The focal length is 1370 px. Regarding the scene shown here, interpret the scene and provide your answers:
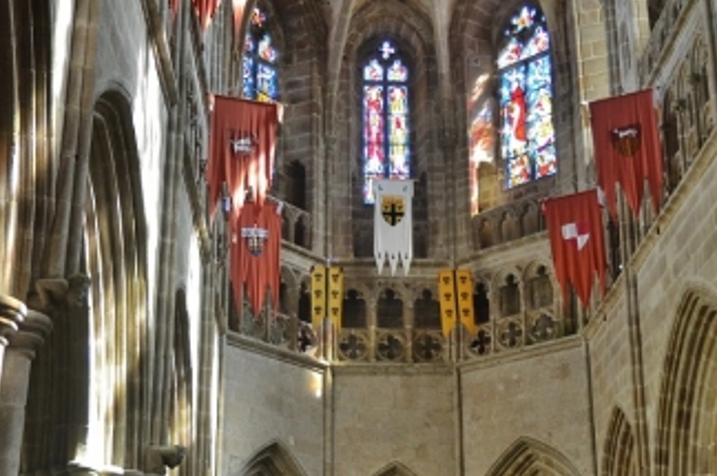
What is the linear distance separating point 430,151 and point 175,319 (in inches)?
428

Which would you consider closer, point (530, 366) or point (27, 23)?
point (27, 23)

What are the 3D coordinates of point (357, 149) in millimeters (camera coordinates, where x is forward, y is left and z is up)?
(28468, 29, 1832)

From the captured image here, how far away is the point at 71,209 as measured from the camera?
1028 cm

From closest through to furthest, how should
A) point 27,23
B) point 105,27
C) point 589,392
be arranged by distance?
1. point 27,23
2. point 105,27
3. point 589,392

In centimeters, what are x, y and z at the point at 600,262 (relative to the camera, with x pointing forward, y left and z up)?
(2133, -373, -38)

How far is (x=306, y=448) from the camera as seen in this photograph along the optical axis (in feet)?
81.8

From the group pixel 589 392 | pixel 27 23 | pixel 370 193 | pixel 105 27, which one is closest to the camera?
pixel 27 23

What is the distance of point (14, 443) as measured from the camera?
948 cm

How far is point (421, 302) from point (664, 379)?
25.5 feet

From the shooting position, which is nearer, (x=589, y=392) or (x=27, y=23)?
(x=27, y=23)

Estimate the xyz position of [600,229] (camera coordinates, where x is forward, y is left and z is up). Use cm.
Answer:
(2151, -376, 13)

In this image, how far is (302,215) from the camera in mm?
27019

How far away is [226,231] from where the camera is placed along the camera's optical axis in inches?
953

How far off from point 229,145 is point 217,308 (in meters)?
4.78

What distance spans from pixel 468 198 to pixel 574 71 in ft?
10.5

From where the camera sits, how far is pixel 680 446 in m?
19.7

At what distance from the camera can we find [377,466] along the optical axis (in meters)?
25.3

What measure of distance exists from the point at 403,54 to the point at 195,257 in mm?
10536

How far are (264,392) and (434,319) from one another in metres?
4.00

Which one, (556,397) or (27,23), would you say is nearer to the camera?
(27,23)

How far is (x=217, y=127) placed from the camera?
19.0 metres

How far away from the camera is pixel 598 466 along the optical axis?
75.6 ft
